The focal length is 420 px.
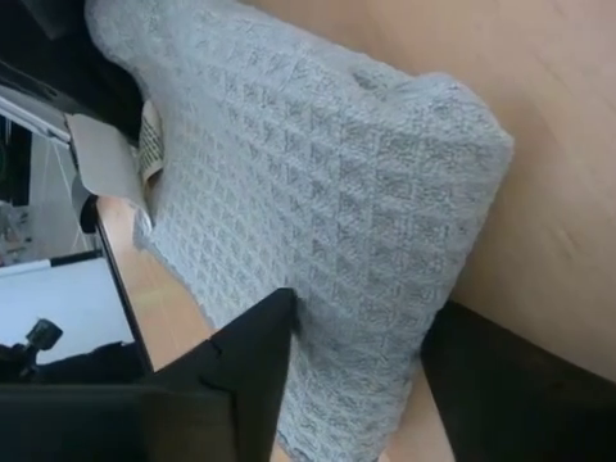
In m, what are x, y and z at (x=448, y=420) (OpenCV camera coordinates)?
(0.030, 0.041, 0.088)

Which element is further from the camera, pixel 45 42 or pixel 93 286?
pixel 93 286

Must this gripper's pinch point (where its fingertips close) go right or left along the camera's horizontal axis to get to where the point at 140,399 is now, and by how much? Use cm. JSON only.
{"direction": "left", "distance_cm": 2.9}

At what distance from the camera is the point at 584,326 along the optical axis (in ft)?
0.247

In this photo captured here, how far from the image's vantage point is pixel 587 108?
2.71 inches

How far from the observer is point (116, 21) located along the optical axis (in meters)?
0.157

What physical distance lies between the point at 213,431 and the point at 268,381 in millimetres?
29

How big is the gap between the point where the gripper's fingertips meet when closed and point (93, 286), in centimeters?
261.3

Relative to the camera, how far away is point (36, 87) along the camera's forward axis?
16.4cm

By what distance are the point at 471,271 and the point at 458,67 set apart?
4.3 cm

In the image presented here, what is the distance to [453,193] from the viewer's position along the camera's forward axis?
0.244 feet

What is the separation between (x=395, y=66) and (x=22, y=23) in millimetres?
142

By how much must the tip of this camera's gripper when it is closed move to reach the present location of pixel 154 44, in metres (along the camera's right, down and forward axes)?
(-0.069, -0.084, 0.038)

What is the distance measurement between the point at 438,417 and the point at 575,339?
0.042m

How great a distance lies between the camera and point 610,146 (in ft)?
0.221

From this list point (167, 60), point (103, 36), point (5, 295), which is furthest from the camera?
point (5, 295)

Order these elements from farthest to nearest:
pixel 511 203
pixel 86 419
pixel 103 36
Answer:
pixel 103 36 > pixel 511 203 > pixel 86 419

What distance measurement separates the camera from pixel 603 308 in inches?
2.85

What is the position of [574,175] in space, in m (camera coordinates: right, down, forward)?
(0.048, -0.010, 0.072)

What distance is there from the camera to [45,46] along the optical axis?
0.161 meters

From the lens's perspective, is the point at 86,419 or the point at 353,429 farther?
the point at 353,429

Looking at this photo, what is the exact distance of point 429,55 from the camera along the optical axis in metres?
0.088

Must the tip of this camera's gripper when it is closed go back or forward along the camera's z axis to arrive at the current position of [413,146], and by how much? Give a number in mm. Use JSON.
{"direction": "back", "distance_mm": 36}

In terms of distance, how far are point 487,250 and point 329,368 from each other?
49mm

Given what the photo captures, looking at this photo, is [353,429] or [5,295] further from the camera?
[5,295]

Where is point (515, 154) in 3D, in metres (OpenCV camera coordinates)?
(0.040, -0.015, 0.079)

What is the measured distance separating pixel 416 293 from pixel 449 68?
47 mm
